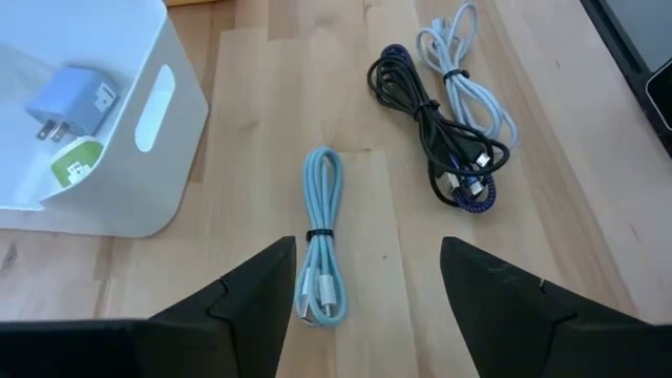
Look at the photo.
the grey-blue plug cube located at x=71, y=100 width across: 4.9 centimetres
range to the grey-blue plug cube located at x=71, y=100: 24.4 centimetres
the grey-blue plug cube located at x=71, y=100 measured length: 6.9 centimetres
